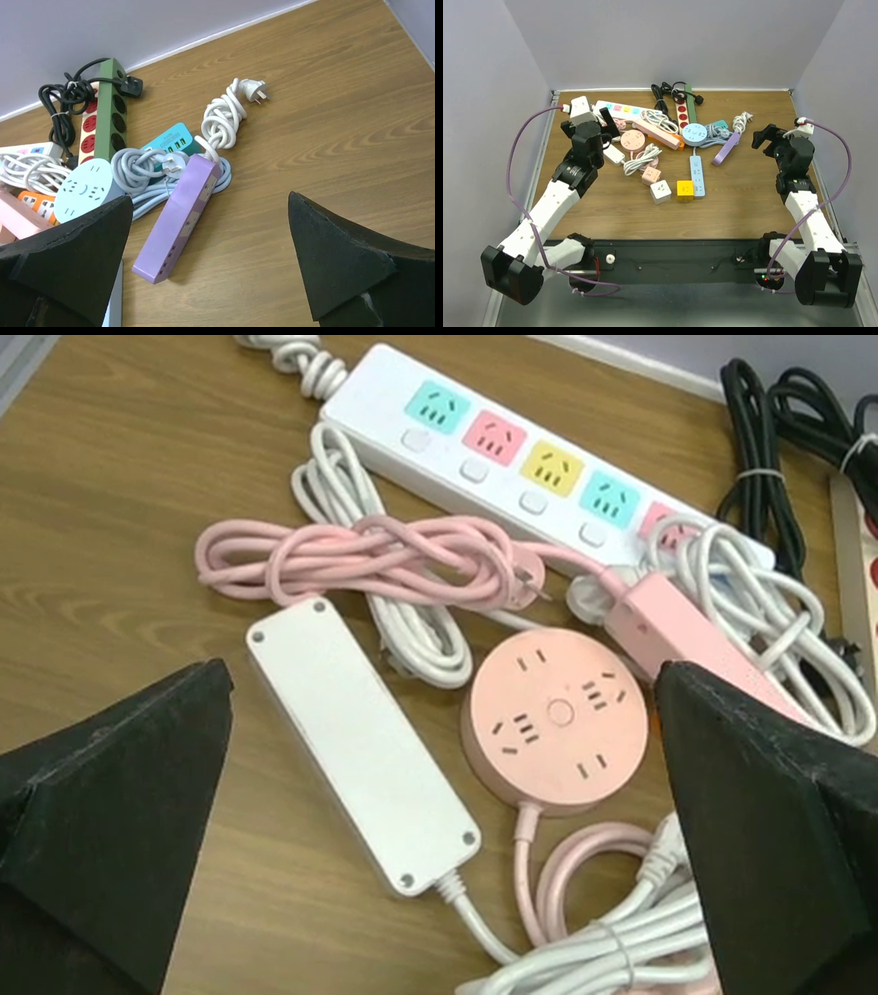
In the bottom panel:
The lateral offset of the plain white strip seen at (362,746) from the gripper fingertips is 5.0 cm left.
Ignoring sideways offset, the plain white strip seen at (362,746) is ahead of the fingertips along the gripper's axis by 10.3 cm.
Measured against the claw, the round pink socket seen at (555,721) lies right.
